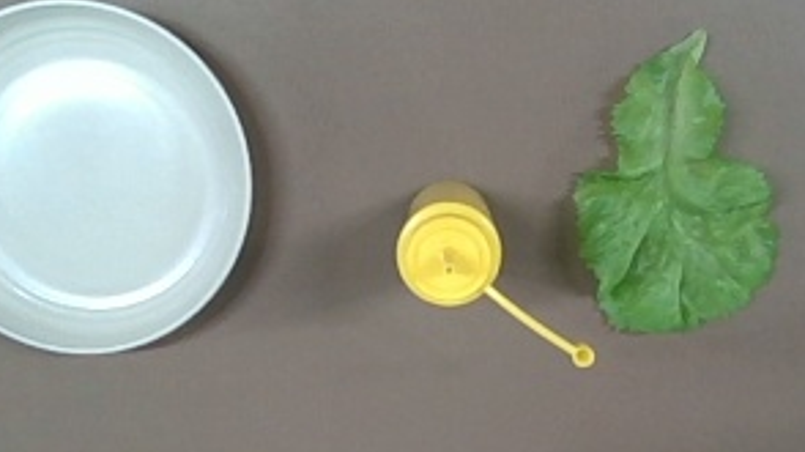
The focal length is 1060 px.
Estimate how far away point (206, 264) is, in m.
0.608
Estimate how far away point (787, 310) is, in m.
0.633
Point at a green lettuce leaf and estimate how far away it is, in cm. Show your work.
Pixel: (677, 239)
Edge pixels: (622, 100), (715, 316)
Apparent size = √((715 − 622)² + (316 − 100)²) = 235 px
Actual size ≈ 13.8 cm
Distance from the camera = focal length × actual size ÷ apparent size = 1060 × 13.8 ÷ 235 = 62.2 cm
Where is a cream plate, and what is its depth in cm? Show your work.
Pixel: (75, 179)
Edge pixels: (75, 1), (75, 352)
Apparent size = 352 − 1 = 351 px
Actual size ≈ 19.6 cm
Distance from the camera = focal length × actual size ÷ apparent size = 1060 × 19.6 ÷ 351 = 59.2 cm
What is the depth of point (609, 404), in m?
0.644
